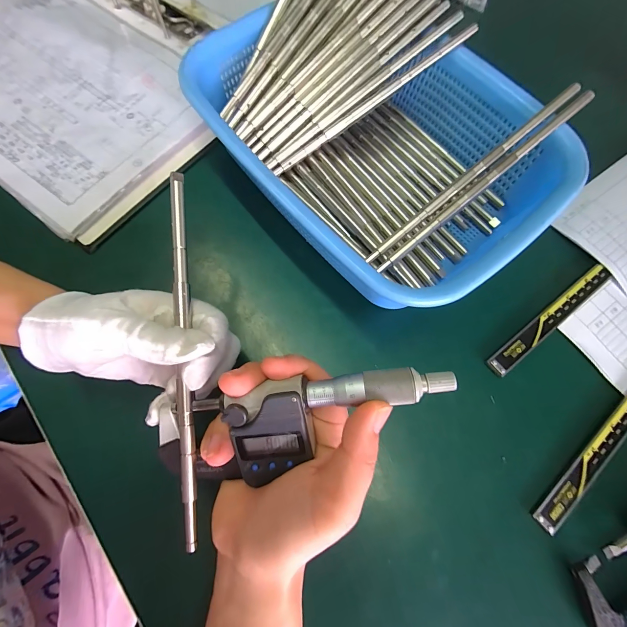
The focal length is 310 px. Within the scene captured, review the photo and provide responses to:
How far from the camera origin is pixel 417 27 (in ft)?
0.85

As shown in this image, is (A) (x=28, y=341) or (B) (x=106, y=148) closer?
(A) (x=28, y=341)

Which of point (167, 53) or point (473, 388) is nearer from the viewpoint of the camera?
point (473, 388)

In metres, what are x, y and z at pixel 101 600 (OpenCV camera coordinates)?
(-0.190, 0.257, 0.278)

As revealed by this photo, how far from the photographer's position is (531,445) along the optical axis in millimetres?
231

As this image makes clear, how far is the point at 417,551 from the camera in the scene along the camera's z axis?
0.702 feet

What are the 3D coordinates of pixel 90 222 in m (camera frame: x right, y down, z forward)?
(-0.194, -0.079, 0.270)

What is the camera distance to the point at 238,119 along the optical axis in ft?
0.88

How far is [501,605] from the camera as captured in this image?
20.3 cm

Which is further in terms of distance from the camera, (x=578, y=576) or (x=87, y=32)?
(x=87, y=32)

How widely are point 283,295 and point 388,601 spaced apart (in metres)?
0.23

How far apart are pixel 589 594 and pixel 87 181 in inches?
19.20

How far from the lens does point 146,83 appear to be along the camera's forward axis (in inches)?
12.43

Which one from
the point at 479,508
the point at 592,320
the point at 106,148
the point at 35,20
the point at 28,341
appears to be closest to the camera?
the point at 28,341

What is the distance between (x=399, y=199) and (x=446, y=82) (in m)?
0.11

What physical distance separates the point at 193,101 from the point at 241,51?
0.287 feet

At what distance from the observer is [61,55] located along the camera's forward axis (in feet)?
1.05

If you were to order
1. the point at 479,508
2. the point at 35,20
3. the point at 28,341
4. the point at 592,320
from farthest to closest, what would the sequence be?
the point at 35,20 → the point at 592,320 → the point at 479,508 → the point at 28,341

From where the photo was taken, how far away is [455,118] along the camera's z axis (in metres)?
0.29

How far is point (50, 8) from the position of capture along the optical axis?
0.34 metres

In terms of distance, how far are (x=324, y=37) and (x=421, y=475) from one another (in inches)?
14.19

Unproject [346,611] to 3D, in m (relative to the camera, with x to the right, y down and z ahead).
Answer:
(0.021, 0.194, 0.202)

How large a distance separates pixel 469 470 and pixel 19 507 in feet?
1.19
